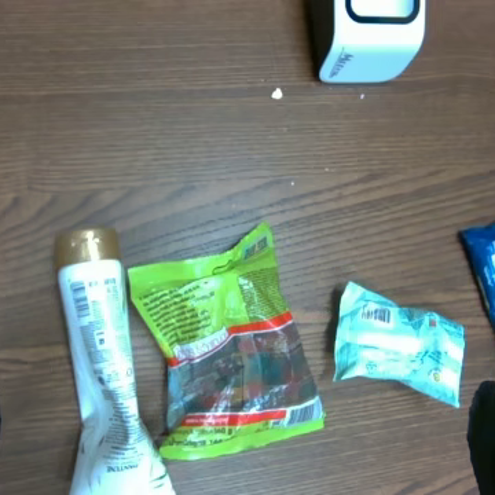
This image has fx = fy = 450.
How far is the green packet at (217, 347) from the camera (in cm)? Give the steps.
Physical span ≈ 15.4 cm
Edge pixels: (192, 261), (247, 448)
Span in pixels = √((247 - 192)² + (448 - 261)²) = 195 px
Distance from the camera = focal length × physical span / span in pixels = 450 × 15.4 / 195 = 35.5 cm
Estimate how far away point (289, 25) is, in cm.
44.4
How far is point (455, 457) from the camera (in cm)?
40.1
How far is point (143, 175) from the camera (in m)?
0.390
